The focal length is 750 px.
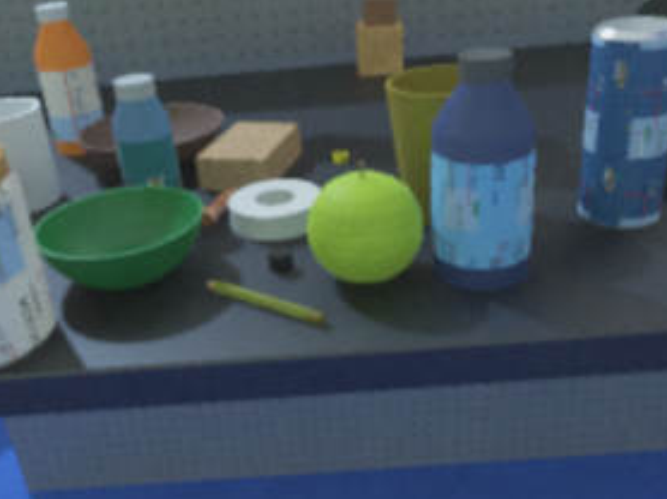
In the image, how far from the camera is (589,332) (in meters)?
0.417

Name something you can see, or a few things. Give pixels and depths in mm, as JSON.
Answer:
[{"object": "bottle", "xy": [145, 135], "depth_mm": 566}]

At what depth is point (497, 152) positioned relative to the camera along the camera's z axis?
1.387 feet

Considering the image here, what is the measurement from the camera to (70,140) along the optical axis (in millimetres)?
746

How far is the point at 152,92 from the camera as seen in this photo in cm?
56.8

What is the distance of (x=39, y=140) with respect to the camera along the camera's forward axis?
0.618 metres
